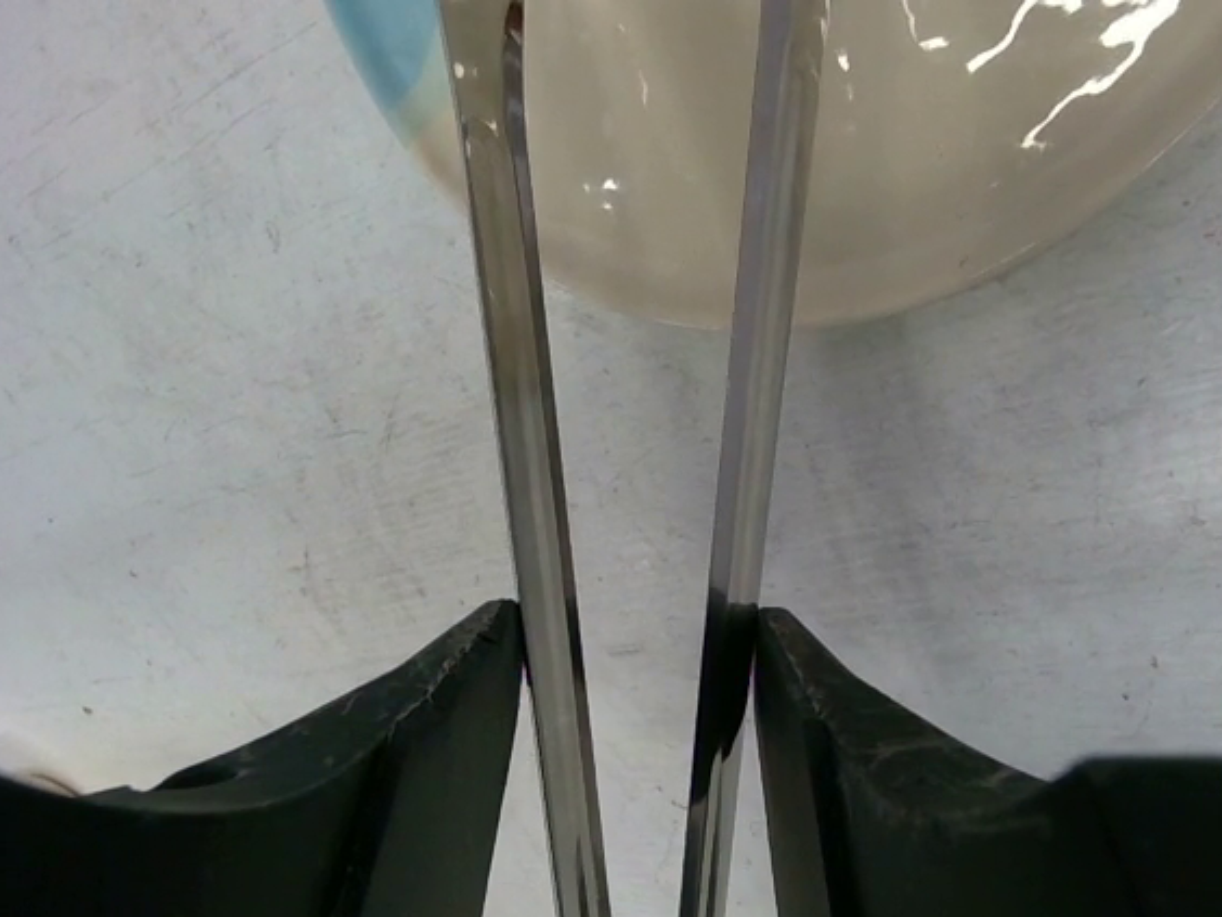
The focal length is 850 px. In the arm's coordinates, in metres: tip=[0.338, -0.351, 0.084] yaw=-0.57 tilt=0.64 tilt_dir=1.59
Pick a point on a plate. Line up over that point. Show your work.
Plate: pixel (982, 124)
Where the gripper would land: (755, 501)
Error right in the picture: about 0.045 m
Error up in the picture: about 0.082 m
Picture right, in the arm's axes = (cos(yaw), sin(yaw)) = (cos(-0.57), sin(-0.57)) = (0.842, -0.540)
Picture up, in the arm's axes = (-sin(yaw), cos(yaw)) = (0.540, 0.842)
Move = error right * picture right + error up * picture up = 0.045 * (0.842, -0.540) + 0.082 * (0.540, 0.842) = (0.082, 0.045) m
New position = tip + move = (0.338, -0.351) + (0.082, 0.045) = (0.420, -0.306) m
Length of the move = sqrt(0.082^2 + 0.045^2) = 0.094 m
Lined up before the move (within 0.02 m)? 0.094 >= 0.02, so no
